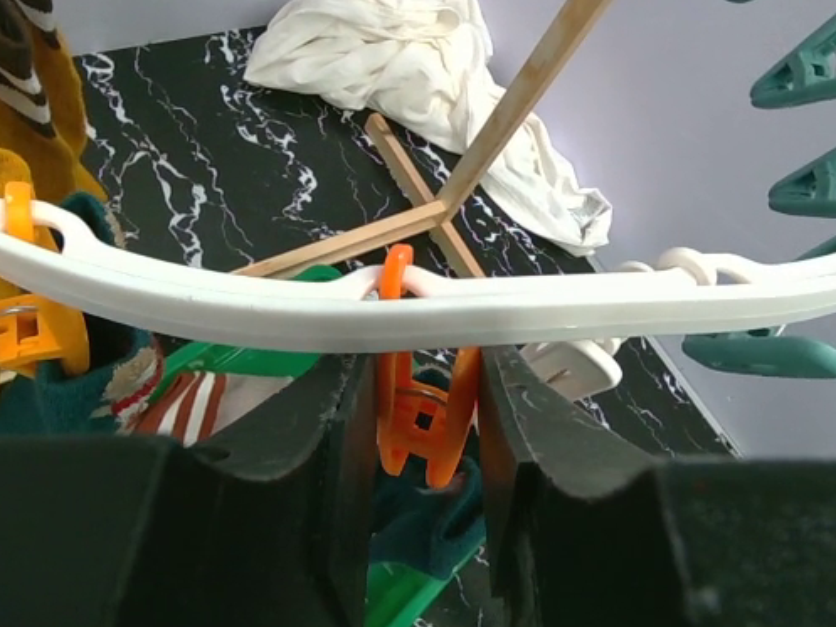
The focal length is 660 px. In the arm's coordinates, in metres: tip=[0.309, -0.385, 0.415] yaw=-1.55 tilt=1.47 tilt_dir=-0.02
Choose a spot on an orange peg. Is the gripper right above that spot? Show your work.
Orange peg: pixel (426, 426)
Going straight down, the gripper lands at: (216, 578)
Gap right in the image ≈ 0.000 m
Gap up in the image ≈ -0.020 m (measured parallel to the ground, though from here the point appears above the landing spot)
Image right, in the arm's axes = (cos(yaw), sin(yaw)) = (cos(-1.55), sin(-1.55)) = (0.021, -1.000)
Image up, in the arm's axes = (-sin(yaw), cos(yaw)) = (1.000, 0.021)
Move = gap right × image right + gap up × image up = 0.000 × (0.021, -1.000) + (-0.020) × (1.000, 0.021) = (-0.020, 0.000) m
Goal = tip + move = (0.309, -0.385) + (-0.020, 0.000) = (0.289, -0.385) m
Distance to move = √((-0.020)² + 0.000²) = 0.02000 m
Lined up (within 0.02 m)? 0.02000 ≥ 0.02, so no
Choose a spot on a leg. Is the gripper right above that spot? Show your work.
Leg: pixel (557, 56)
Going straight down, the gripper lands at: (216, 578)
Gap right in the image ≈ 0.151 m
Gap up in the image ≈ 0.327 m
Image right, in the arm's axes = (cos(yaw), sin(yaw)) = (cos(-1.55), sin(-1.55)) = (0.021, -1.000)
Image up, in the arm's axes = (-sin(yaw), cos(yaw)) = (1.000, 0.021)
Move = gap right × image right + gap up × image up = 0.151 × (0.021, -1.000) + 0.327 × (1.000, 0.021) = (0.330, -0.144) m
Goal = tip + move = (0.309, -0.385) + (0.330, -0.144) = (0.639, -0.529) m
Distance to move = √(0.330² + (-0.144)²) = 0.360 m
Lined up (within 0.02 m)? 0.360 ≥ 0.02, so no
